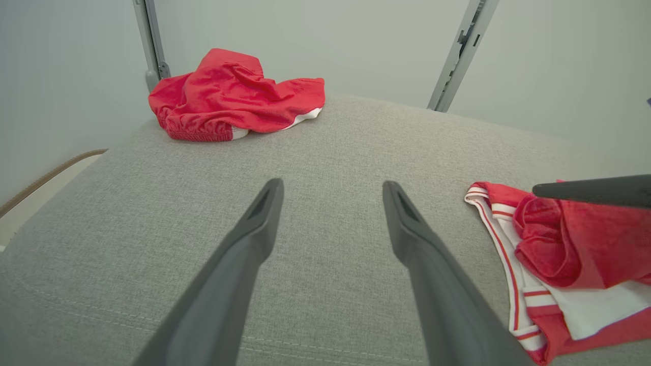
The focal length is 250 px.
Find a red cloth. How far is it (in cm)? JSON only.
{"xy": [209, 100], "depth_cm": 32.5}
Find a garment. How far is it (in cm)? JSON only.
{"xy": [541, 332], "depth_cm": 19.6}
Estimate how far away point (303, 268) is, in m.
0.215
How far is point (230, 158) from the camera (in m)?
0.296
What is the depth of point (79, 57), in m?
0.524
